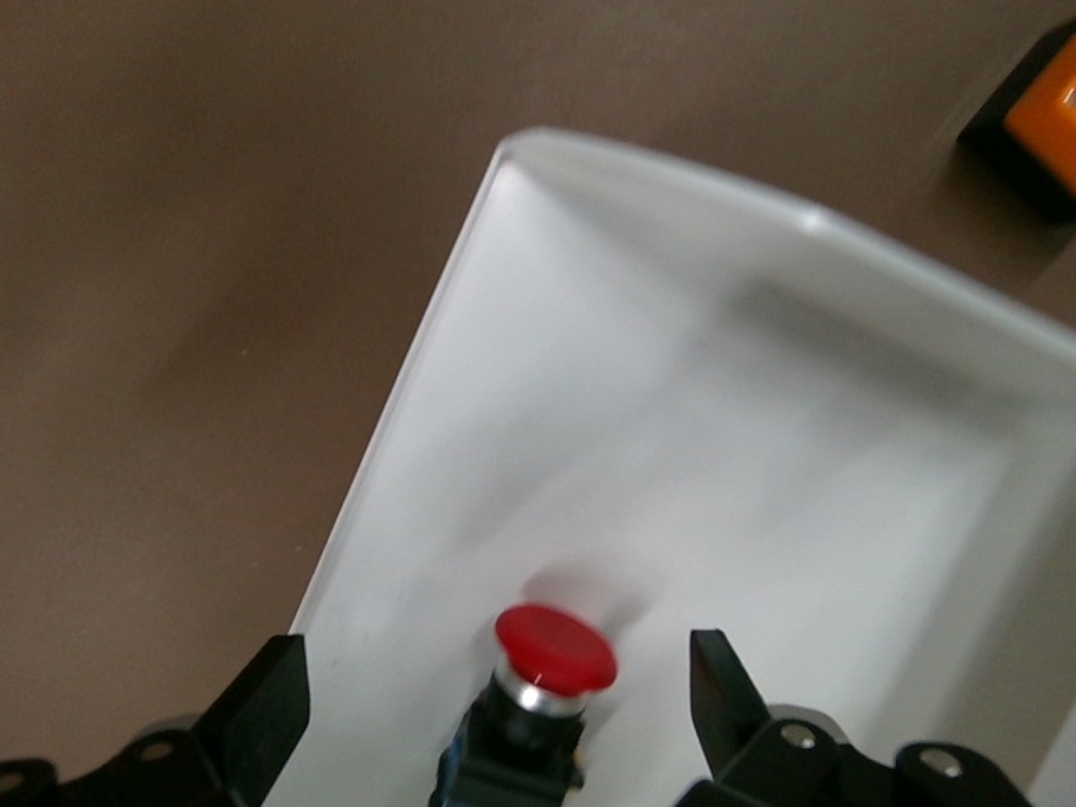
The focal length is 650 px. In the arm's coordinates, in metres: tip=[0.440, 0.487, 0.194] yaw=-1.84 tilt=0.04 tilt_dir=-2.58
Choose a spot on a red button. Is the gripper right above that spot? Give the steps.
Red button: pixel (559, 654)
Spot straight below the gripper: (502, 567)
Offset right in the image ≈ 0.017 m
Offset up in the image ≈ -0.015 m
Image right, in the arm's axes = (cos(yaw), sin(yaw)) = (cos(-1.84), sin(-1.84)) = (-0.266, -0.964)
Image up, in the arm's axes = (-sin(yaw), cos(yaw)) = (0.964, -0.266)
Move = offset right * image right + offset up * image up = 0.017 * (-0.266, -0.964) + (-0.015) * (0.964, -0.266) = (-0.019, -0.012) m
Target = tip + move = (0.440, 0.487) + (-0.019, -0.012) = (0.421, 0.475) m
Length of the move = sqrt((-0.019)^2 + (-0.012)^2) = 0.022 m
Lined up (within 0.02 m)? 0.022 >= 0.02, so no
